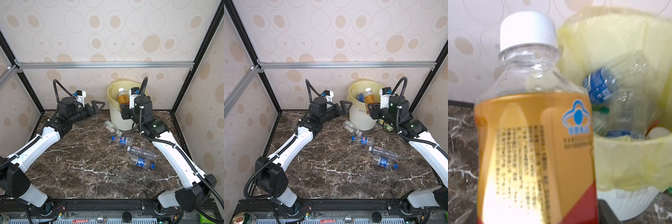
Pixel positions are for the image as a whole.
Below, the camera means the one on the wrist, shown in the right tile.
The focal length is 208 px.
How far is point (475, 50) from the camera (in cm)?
59.6
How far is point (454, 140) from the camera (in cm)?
63.5
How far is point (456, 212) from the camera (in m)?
0.488
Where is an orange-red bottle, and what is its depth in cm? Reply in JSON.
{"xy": [534, 155], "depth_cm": 7.1}
